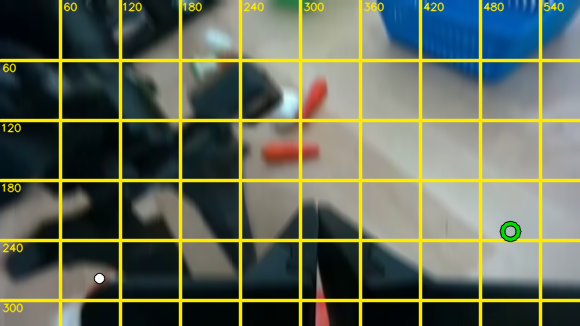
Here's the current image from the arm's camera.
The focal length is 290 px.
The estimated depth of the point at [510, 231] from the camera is 18 cm.
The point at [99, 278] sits 27 cm from the camera.
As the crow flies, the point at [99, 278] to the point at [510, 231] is 33 cm.
